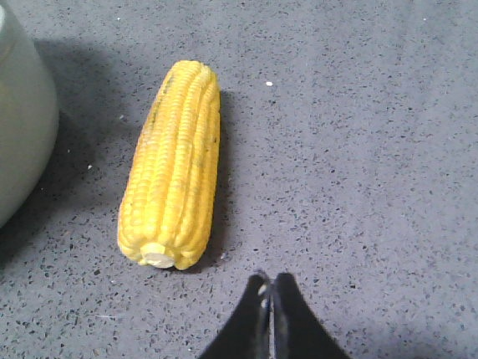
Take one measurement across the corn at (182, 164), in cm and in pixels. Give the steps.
Physical span ≈ 4.8 cm
Opposite edges: (134, 159), (217, 168)
Span in pixels = √((217 − 134)² + (168 − 159)²) = 83 px
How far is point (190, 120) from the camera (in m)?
0.253
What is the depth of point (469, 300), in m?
0.225
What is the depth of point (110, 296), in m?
0.235
